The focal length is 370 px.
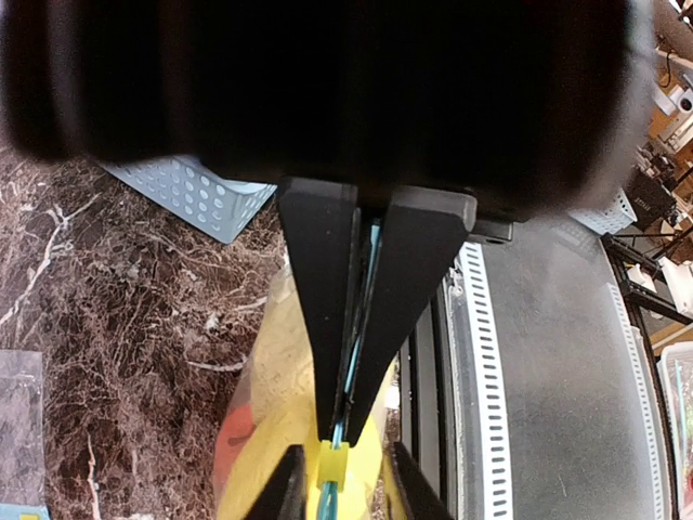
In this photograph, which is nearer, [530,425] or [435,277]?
[435,277]

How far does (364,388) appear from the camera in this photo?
96 mm

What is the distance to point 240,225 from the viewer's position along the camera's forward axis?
31.9 centimetres

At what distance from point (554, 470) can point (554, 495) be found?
1.13 inches

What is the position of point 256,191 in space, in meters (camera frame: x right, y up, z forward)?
(-0.059, 0.051, 0.264)

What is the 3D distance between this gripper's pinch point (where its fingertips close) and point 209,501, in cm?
18.8

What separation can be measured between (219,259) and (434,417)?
23.9cm

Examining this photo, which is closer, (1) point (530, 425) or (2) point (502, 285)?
(1) point (530, 425)

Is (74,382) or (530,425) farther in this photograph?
(530,425)

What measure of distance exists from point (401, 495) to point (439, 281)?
4.9cm

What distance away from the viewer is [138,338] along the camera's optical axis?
10.01 inches

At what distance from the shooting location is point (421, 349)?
342 millimetres

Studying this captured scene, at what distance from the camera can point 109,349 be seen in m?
0.241

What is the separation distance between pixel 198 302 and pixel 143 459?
0.436 ft

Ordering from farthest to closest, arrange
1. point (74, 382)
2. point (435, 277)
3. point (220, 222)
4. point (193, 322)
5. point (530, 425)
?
point (530, 425) > point (220, 222) > point (193, 322) > point (74, 382) > point (435, 277)

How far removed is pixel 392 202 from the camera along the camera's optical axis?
0.080 m

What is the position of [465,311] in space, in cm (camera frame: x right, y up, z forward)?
(13.9, -5.4, 38.7)

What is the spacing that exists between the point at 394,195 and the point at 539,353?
41.1 centimetres

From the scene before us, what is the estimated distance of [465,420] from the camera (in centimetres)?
31.5

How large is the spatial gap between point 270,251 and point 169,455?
19.8 centimetres

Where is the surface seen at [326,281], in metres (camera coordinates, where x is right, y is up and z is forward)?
(-0.003, -0.005, 0.089)

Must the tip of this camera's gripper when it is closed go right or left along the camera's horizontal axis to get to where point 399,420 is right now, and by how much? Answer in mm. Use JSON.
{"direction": "right", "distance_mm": 50}

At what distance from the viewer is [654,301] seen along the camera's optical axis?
22.81 inches

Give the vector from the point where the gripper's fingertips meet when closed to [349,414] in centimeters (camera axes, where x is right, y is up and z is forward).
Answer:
(0.1, 1.1, 0.7)

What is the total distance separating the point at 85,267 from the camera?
0.264 meters

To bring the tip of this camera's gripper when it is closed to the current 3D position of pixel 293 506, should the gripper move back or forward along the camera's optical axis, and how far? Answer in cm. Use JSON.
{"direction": "back", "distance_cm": 2.6}

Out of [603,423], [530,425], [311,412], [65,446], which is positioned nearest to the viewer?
[311,412]
